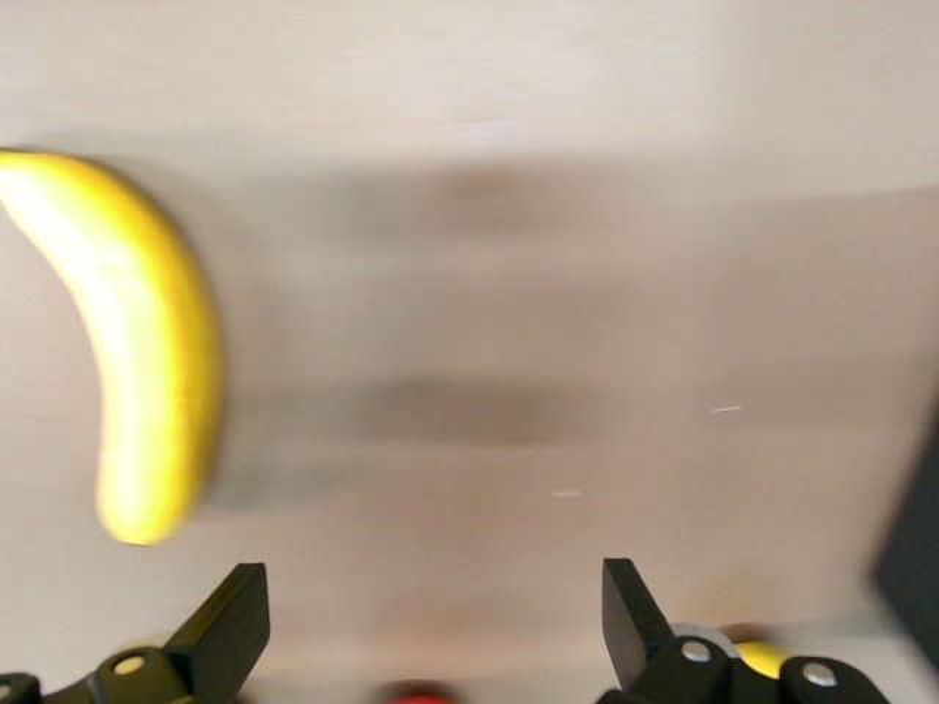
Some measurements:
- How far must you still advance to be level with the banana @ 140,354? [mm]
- Estimated 73 mm.
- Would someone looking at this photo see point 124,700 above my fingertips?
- No.
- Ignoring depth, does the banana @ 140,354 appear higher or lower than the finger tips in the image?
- In the image, the banana @ 140,354 appears higher than the finger tips.
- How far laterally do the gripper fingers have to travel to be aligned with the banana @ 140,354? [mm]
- 127 mm to the left to line up with the banana @ 140,354.
